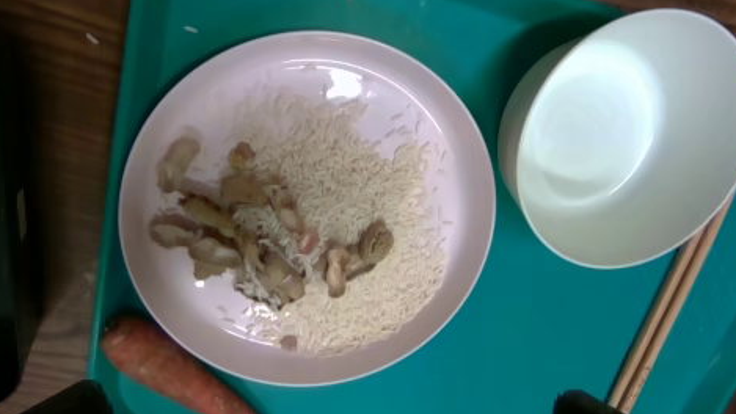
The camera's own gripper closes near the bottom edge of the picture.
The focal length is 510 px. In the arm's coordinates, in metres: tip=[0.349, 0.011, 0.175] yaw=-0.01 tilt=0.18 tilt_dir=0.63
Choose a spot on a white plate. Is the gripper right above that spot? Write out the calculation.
White plate: at (418, 132)
Where the gripper would land: (278, 182)
Offset right in the image ~ 0.069 m
Offset up in the image ~ 0.024 m
Image right, in the arm's axes = (cos(yaw), sin(yaw)) = (cos(-0.01), sin(-0.01)) = (1.000, -0.010)
Image up, in the arm's axes = (-sin(yaw), cos(yaw)) = (0.010, 1.000)
Move = offset right * image right + offset up * image up = 0.069 * (1.000, -0.010) + 0.024 * (0.010, 1.000) = (0.069, 0.023) m
Goal = tip + move = (0.349, 0.011) + (0.069, 0.023) = (0.418, 0.034) m
Length of the move = sqrt(0.069**2 + 0.023**2) = 0.073 m
Lined up (within 0.02 m)? 0.073 >= 0.02, so no
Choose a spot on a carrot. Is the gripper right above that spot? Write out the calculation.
Carrot: at (182, 400)
Where the gripper would land: (278, 182)
Offset right in the image ~ -0.057 m
Offset up in the image ~ -0.118 m
Image right, in the arm's axes = (cos(yaw), sin(yaw)) = (cos(-0.01), sin(-0.01)) = (1.000, -0.010)
Image up, in the arm's axes = (-sin(yaw), cos(yaw)) = (0.010, 1.000)
Move = offset right * image right + offset up * image up = -0.057 * (1.000, -0.010) + (-0.118) * (0.010, 1.000) = (-0.058, -0.117) m
Goal = tip + move = (0.349, 0.011) + (-0.058, -0.117) = (0.291, -0.106) m
Length of the move = sqrt((-0.058)**2 + (-0.117)**2) = 0.131 m
Lined up (within 0.02 m)? 0.131 >= 0.02, so no
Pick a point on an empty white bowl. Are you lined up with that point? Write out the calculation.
Empty white bowl: at (630, 132)
Where the gripper would land: (278, 182)
Offset right in the image ~ 0.190 m
Offset up in the image ~ 0.022 m
Image right, in the arm's axes = (cos(yaw), sin(yaw)) = (cos(-0.01), sin(-0.01)) = (1.000, -0.010)
Image up, in the arm's axes = (-sin(yaw), cos(yaw)) = (0.010, 1.000)
Move = offset right * image right + offset up * image up = 0.190 * (1.000, -0.010) + 0.022 * (0.010, 1.000) = (0.190, 0.020) m
Goal = tip + move = (0.349, 0.011) + (0.190, 0.020) = (0.539, 0.031) m
Length of the move = sqrt(0.190**2 + 0.020**2) = 0.191 m
Lined up (within 0.02 m)? 0.191 >= 0.02, so no
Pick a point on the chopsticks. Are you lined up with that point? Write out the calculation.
Chopsticks: at (684, 290)
Where the gripper would land: (278, 182)
Offset right in the image ~ 0.253 m
Offset up in the image ~ -0.078 m
Image right, in the arm's axes = (cos(yaw), sin(yaw)) = (cos(-0.01), sin(-0.01)) = (1.000, -0.010)
Image up, in the arm's axes = (-sin(yaw), cos(yaw)) = (0.010, 1.000)
Move = offset right * image right + offset up * image up = 0.253 * (1.000, -0.010) + (-0.078) * (0.010, 1.000) = (0.252, -0.081) m
Goal = tip + move = (0.349, 0.011) + (0.252, -0.081) = (0.601, -0.070) m
Length of the move = sqrt(0.252**2 + (-0.081)**2) = 0.265 m
Lined up (within 0.02 m)? 0.265 >= 0.02, so no
